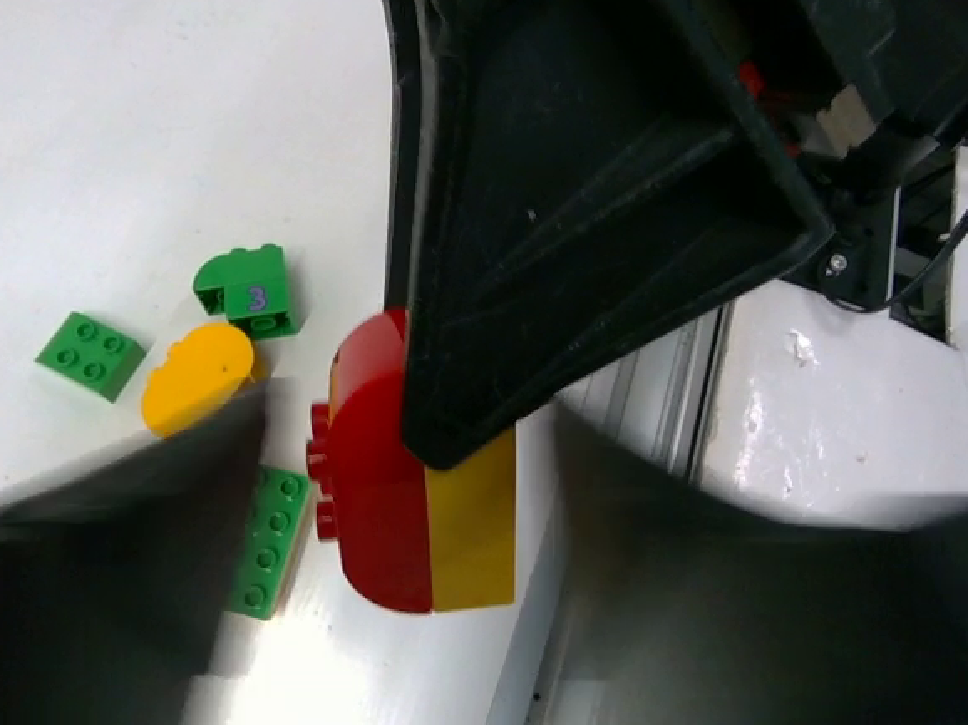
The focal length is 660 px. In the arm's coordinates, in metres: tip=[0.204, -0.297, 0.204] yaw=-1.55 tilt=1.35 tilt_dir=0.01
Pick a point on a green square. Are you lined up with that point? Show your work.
Green square: at (87, 352)
Spot straight below the gripper: (405, 402)
Gap right in the image ≈ -0.159 m
Gap up in the image ≈ 0.083 m
Image right, in the arm's axes = (cos(yaw), sin(yaw)) = (cos(-1.55), sin(-1.55)) = (0.021, -1.000)
Image up, in the arm's axes = (-sin(yaw), cos(yaw)) = (1.000, 0.021)
Move = gap right × image right + gap up × image up = -0.159 × (0.021, -1.000) + 0.083 × (1.000, 0.021) = (0.080, 0.161) m
Goal = tip + move = (0.204, -0.297) + (0.080, 0.161) = (0.284, -0.136) m
Length of the move = √(0.080² + 0.161²) = 0.180 m
Lined up (within 0.02 m)? 0.180 ≥ 0.02, so no
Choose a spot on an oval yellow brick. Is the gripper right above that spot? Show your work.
Oval yellow brick: at (210, 364)
Spot straight below the gripper: (405, 402)
Gap right in the image ≈ -0.094 m
Gap up in the image ≈ 0.073 m
Image right, in the arm's axes = (cos(yaw), sin(yaw)) = (cos(-1.55), sin(-1.55)) = (0.021, -1.000)
Image up, in the arm's axes = (-sin(yaw), cos(yaw)) = (1.000, 0.021)
Move = gap right × image right + gap up × image up = -0.094 × (0.021, -1.000) + 0.073 × (1.000, 0.021) = (0.071, 0.096) m
Goal = tip + move = (0.204, -0.297) + (0.071, 0.096) = (0.275, -0.201) m
Length of the move = √(0.071² + 0.096²) = 0.119 m
Lined up (within 0.02 m)? 0.119 ≥ 0.02, so no
